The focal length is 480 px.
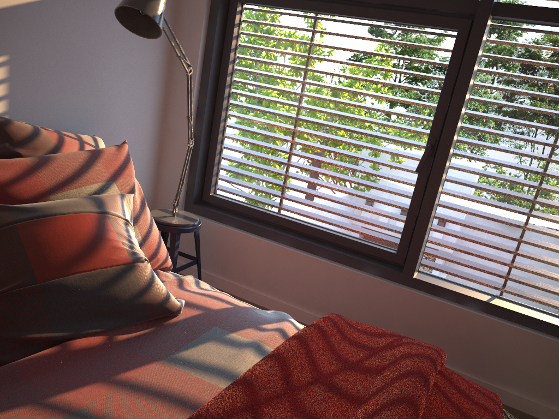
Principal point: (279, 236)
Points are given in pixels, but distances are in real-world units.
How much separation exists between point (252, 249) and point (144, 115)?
1.03 meters

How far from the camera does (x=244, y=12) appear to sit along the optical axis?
2.88 metres

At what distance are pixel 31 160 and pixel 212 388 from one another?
3.59 ft

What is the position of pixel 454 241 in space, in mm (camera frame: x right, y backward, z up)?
(939, -2595, -29)

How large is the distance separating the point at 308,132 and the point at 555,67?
128 cm

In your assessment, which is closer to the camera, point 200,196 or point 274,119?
point 274,119

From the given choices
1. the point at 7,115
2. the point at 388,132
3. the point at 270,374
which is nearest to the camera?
the point at 270,374

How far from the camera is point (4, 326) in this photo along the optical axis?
1.28 metres

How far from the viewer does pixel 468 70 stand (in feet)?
7.53

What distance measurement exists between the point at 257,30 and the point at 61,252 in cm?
199

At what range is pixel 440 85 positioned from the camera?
2.48m

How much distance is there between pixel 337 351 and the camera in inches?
59.3

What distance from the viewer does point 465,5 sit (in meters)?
2.30

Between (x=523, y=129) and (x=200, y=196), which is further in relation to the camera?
(x=200, y=196)

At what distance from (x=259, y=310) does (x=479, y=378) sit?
134 centimetres

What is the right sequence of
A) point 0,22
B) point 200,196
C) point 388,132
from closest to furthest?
point 0,22 < point 388,132 < point 200,196

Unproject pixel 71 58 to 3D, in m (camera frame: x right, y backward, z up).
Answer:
(-1.01, -2.33, 0.86)

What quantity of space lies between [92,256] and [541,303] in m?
2.17

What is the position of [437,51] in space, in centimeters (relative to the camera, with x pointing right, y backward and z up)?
(80, -245, 94)

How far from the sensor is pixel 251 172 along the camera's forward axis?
10.1 feet

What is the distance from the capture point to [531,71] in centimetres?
229

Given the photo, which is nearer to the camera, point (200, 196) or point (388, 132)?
point (388, 132)

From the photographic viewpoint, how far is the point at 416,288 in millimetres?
2609
